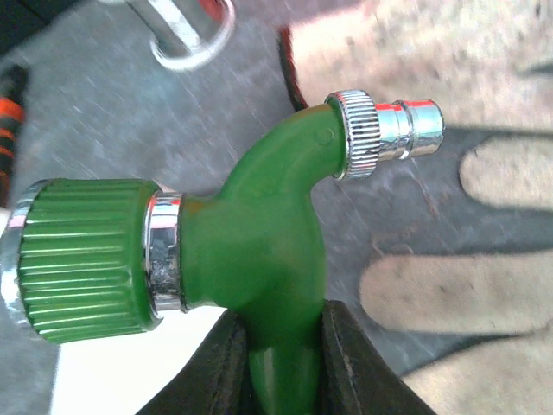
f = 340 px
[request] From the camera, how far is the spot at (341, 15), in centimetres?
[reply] about 18.3 centimetres
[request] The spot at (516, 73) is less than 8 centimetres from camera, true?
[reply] no
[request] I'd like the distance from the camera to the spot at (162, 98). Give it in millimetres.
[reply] about 225 millimetres
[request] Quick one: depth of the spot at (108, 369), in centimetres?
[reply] about 17.5 centimetres
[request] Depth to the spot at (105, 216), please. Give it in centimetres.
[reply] about 7.3 centimetres
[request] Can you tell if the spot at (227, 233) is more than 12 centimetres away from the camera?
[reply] no
